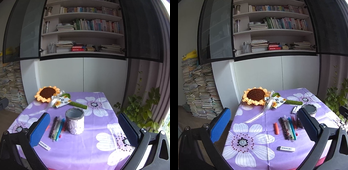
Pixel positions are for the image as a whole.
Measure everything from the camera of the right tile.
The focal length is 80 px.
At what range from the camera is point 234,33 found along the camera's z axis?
2.360 ft

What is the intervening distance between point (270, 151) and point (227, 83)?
2.510ft

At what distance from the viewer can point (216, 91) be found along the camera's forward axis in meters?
0.917

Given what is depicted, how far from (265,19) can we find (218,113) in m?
1.466

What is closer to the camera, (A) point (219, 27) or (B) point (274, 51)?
(A) point (219, 27)

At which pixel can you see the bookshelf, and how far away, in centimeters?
(273, 31), 79.3 centimeters

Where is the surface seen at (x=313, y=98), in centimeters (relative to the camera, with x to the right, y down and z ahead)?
(37.2, 9.9, 50.6)

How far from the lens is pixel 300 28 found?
81.8 cm

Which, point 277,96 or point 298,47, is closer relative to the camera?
point 277,96

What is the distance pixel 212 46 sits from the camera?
412 millimetres

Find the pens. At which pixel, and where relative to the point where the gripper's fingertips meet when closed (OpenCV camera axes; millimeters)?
(288, 127), offset (107, 155, 179)

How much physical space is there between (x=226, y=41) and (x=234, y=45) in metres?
0.160

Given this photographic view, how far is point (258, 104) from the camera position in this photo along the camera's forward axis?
539mm

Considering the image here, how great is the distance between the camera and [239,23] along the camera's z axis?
70.8 cm

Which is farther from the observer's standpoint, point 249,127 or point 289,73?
point 289,73

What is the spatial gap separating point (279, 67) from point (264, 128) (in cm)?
66.4

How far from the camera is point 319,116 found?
32.8 cm

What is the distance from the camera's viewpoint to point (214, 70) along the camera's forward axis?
753mm

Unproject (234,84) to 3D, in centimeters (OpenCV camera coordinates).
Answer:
(-30.9, -0.8, 84.3)
